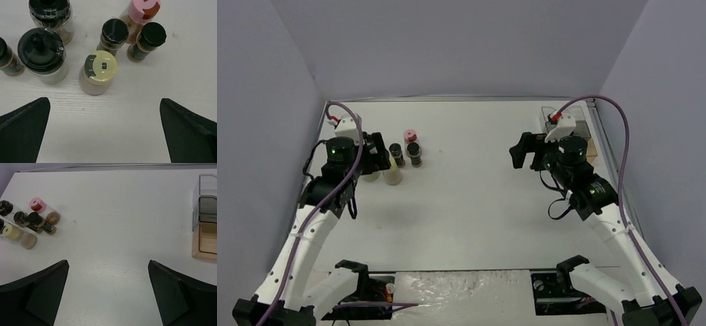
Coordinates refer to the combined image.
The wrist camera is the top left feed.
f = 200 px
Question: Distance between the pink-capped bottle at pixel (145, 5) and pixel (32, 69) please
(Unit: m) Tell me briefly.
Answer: About 0.194 m.

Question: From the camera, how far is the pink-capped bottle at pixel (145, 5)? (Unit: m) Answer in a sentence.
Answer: Its depth is about 0.302 m.

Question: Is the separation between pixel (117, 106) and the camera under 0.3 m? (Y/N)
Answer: N.

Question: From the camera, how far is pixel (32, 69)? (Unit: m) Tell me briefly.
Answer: 0.260 m, roughly.

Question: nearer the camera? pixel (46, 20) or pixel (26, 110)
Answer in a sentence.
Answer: Pixel (26, 110) is nearer the lens.

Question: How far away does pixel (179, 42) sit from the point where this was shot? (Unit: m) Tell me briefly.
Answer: Roughly 0.419 m.

